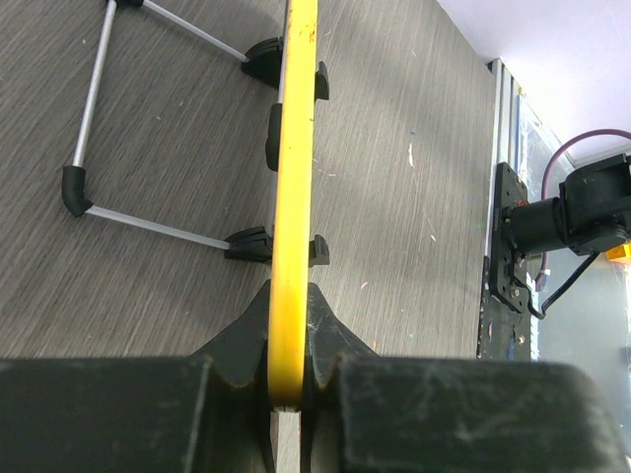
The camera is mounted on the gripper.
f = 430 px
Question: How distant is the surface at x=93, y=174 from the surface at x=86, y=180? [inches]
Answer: ~0.2 in

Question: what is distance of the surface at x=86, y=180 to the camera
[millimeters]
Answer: ~224 mm

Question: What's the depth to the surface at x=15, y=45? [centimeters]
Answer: ~21.4 cm

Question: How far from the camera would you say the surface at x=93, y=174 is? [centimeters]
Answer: ~22.7 cm

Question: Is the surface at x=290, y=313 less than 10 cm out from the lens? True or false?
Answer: true

